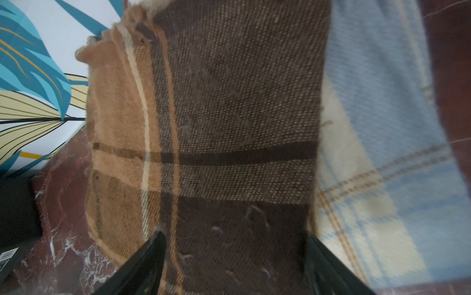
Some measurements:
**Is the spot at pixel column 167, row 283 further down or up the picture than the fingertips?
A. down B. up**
A

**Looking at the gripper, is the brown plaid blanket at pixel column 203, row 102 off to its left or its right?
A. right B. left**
B

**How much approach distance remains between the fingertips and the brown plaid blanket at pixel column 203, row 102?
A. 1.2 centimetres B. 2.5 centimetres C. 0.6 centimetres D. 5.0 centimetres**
D

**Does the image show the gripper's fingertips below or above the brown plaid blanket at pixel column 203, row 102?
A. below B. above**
A

